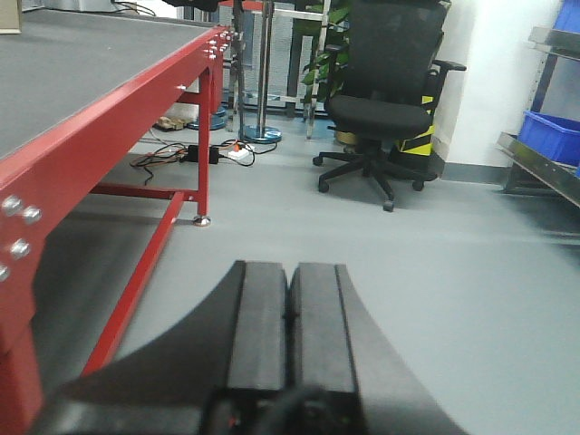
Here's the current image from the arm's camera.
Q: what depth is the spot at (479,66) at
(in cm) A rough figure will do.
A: 248
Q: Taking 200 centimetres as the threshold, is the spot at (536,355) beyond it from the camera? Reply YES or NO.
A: NO
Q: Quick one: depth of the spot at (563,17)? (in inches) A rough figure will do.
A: 82
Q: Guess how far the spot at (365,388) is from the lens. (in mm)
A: 75
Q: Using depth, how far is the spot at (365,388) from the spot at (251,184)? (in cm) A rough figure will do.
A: 235
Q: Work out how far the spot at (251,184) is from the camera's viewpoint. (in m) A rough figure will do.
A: 2.42
